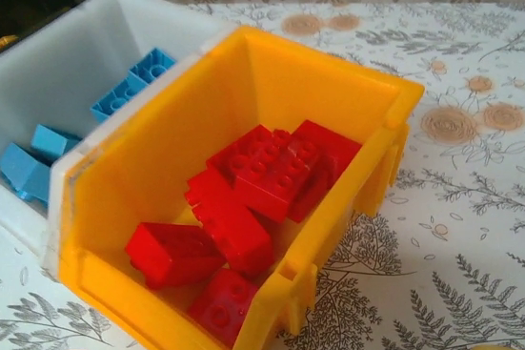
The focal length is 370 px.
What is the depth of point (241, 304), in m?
0.20
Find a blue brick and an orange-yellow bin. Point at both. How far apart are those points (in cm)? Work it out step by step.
Blue brick: at (156, 62), depth ≈ 27.8 cm
Orange-yellow bin: at (258, 77), depth ≈ 23.9 cm
Gap in the image plane ≈ 8.3 cm
Depth gap = 27.8 − 23.9 = 3.9 cm
Distance = √(gap in the image plane² + depth gap²) = √(8.3² + 3.9²) = 9.2 cm
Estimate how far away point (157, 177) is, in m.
0.21
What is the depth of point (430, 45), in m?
0.33
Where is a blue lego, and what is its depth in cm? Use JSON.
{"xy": [25, 173], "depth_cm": 21.7}
